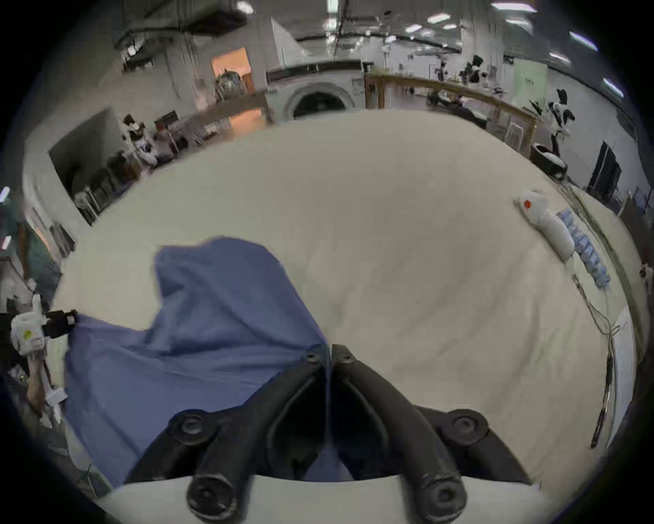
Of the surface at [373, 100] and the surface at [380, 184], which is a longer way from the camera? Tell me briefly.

I think the surface at [373, 100].

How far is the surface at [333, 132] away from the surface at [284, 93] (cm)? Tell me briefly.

Straight line: 85.7 centimetres.

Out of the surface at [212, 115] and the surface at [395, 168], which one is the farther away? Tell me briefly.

The surface at [212, 115] is further away.

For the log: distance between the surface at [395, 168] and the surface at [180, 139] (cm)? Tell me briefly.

It comes to 592.8 centimetres.

